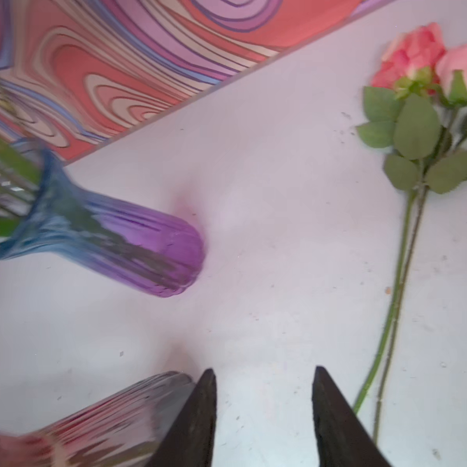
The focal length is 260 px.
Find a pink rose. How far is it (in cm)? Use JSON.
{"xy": [416, 49], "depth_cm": 29.6}
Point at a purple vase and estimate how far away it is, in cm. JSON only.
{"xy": [138, 245], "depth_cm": 28.8}
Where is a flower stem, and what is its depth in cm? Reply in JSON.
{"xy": [413, 193], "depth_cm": 29.6}
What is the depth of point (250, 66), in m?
0.48
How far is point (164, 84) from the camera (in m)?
0.50
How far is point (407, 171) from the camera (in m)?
0.29
